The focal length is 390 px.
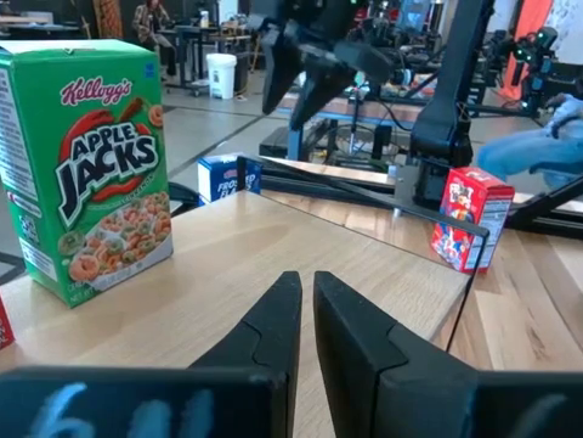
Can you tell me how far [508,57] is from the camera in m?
1.872

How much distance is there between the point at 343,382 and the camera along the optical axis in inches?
3.03

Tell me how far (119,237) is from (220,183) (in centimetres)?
29.0

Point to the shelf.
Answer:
(301, 318)

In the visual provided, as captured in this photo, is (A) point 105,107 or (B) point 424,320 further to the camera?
(B) point 424,320

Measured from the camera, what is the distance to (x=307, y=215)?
314 mm

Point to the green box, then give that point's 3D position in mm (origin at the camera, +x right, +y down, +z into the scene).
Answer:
(83, 164), at (-97, -25, 179)

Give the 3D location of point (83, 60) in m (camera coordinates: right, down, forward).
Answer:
(-0.090, -0.068, 0.165)

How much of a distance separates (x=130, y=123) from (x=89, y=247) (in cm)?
6.6

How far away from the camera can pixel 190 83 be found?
18.102 feet

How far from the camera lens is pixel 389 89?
69.67 inches

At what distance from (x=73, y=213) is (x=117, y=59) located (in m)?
0.075

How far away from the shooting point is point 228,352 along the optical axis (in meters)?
0.062

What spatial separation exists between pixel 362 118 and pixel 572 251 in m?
1.246

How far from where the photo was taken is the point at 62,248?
18.4cm

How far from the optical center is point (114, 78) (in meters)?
0.179

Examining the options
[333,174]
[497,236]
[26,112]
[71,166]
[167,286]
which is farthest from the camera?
[333,174]

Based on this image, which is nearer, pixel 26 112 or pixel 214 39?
pixel 26 112

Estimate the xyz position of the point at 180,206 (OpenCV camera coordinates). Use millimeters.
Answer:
(-173, -20, 605)
